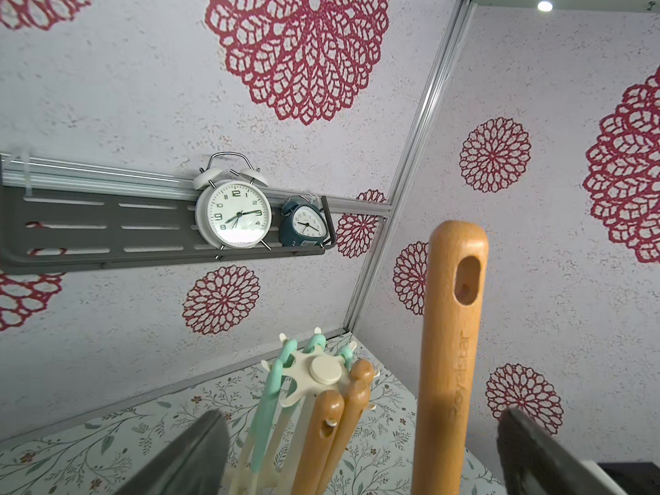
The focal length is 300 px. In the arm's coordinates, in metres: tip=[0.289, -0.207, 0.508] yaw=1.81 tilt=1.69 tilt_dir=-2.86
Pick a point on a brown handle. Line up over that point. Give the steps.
Brown handle: at (357, 396)
Spot straight below the gripper: (371, 424)
Error right in the image ≈ 0.019 m, ignoring height (the point only appears left of the landing spot because of the viewpoint)
Error up in the image ≈ 0.109 m
Image right, in the arm's axes = (cos(yaw), sin(yaw)) = (cos(1.81), sin(1.81)) = (-0.237, 0.972)
Image up, in the arm's axes = (-sin(yaw), cos(yaw)) = (-0.972, -0.237)
Move = error right · image right + error up · image up = 0.019 · (-0.237, 0.972) + 0.109 · (-0.972, -0.237) = (-0.110, -0.007) m
Target = tip + move = (0.289, -0.207) + (-0.110, -0.007) = (0.179, -0.214) m
Length of the move = √((-0.110)² + (-0.007)²) = 0.110 m
Lined up before the move (within 0.02 m)? 0.110 ≥ 0.02, so no
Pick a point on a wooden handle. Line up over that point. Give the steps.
Wooden handle: at (327, 412)
Spot straight below the gripper: (371, 424)
Error right in the image ≈ 0.000 m
Error up in the image ≈ 0.093 m
Image right, in the arm's axes = (cos(yaw), sin(yaw)) = (cos(1.81), sin(1.81)) = (-0.237, 0.972)
Image up, in the arm's axes = (-sin(yaw), cos(yaw)) = (-0.972, -0.237)
Move = error right · image right + error up · image up = 0.000 · (-0.237, 0.972) + 0.093 · (-0.972, -0.237) = (-0.090, -0.022) m
Target = tip + move = (0.289, -0.207) + (-0.090, -0.022) = (0.199, -0.229) m
Length of the move = √((-0.090)² + (-0.022)²) = 0.093 m
Lined up before the move (within 0.02 m)? 0.093 ≥ 0.02, so no
